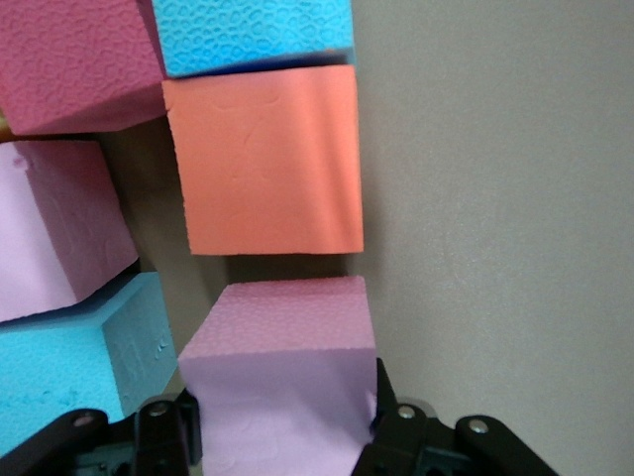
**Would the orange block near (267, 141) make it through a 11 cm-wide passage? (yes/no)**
Yes

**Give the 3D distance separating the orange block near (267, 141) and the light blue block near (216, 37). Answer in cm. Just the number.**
3.4

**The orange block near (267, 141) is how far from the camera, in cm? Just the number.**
12.3

